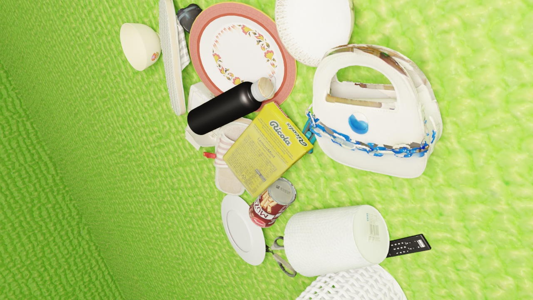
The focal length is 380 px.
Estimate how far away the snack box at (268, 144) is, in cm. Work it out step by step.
Edges: (234, 174), (293, 122)
Physical size across the line of sight ≈ 16.1 cm
Size in the image = √((293 - 234)² + (174 - 122)²) = 79 px
Distance from the camera = focal length · physical size / size in the image = 380 · 16.1 / 79 = 77.4 cm
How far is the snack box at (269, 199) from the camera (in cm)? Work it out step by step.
Edges: (290, 182), (254, 223)
Physical size across the line of sight ≈ 12.6 cm
Size in the image = √((290 - 254)² + (223 - 182)²) = 55 px
Distance from the camera = focal length · physical size / size in the image = 380 · 12.6 / 55 = 87.1 cm
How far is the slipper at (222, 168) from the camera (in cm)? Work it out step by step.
Edges: (242, 117), (234, 195)
Physical size across the line of sight ≈ 18.5 cm
Size in the image = √((242 - 234)² + (195 - 117)²) = 78 px
Distance from the camera = focal length · physical size / size in the image = 380 · 18.5 / 78 = 90.1 cm
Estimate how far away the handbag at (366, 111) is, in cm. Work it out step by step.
Edges: (306, 112), (440, 113)
Physical size across the line of sight ≈ 19.4 cm
Size in the image = √((440 - 306)² + (113 - 112)²) = 134 px
Distance from the camera = focal length · physical size / size in the image = 380 · 19.4 / 134 = 55.0 cm
